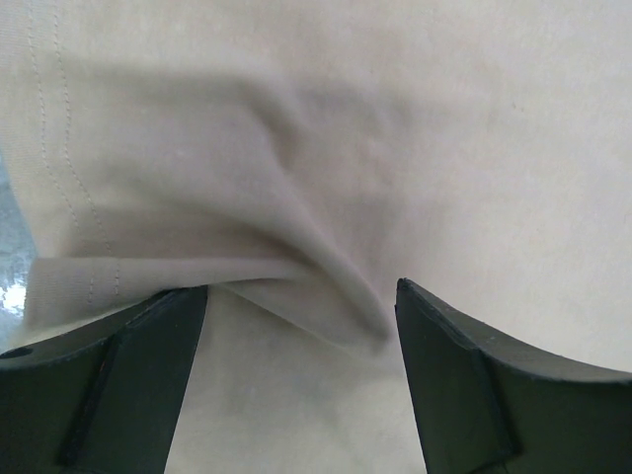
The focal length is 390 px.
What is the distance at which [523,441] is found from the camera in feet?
0.20

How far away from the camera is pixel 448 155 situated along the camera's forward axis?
17.6 centimetres

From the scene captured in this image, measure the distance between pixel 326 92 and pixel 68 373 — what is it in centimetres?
12.5

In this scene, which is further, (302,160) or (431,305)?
(302,160)

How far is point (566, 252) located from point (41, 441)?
0.800 feet

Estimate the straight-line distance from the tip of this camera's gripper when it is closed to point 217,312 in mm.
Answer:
37

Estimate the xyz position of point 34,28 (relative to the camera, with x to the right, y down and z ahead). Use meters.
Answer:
(-0.085, -0.064, 0.116)

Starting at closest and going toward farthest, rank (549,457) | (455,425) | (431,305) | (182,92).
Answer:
(549,457) → (455,425) → (431,305) → (182,92)

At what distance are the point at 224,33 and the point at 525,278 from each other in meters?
0.19

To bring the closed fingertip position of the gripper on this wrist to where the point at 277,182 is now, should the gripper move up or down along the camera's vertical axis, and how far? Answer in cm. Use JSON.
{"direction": "up", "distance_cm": 4.0}

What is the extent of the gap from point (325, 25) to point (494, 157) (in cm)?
10.0

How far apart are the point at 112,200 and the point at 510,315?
0.20 metres

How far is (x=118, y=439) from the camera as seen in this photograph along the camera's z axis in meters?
0.09

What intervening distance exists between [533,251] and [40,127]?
0.23 metres

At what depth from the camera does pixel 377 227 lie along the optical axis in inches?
6.79

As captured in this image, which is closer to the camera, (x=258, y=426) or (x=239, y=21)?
(x=239, y=21)

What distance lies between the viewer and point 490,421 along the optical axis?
0.07 meters

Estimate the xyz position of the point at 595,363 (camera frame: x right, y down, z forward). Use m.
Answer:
(0.186, 0.082, 0.252)

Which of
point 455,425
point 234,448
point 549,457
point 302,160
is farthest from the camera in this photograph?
point 234,448

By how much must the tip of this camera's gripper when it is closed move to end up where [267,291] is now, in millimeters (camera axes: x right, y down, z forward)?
(-13, 4, 8)

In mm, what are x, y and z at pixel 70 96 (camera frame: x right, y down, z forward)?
(-79, -46, 123)

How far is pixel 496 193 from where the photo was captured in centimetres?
19.0

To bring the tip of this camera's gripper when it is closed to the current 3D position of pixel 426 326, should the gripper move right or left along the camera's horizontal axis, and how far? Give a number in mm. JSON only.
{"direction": "right", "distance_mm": 37}

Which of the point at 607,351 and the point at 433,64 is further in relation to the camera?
the point at 607,351

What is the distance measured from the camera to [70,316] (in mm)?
126

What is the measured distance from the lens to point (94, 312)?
0.418 feet

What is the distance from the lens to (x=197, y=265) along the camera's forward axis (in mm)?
140
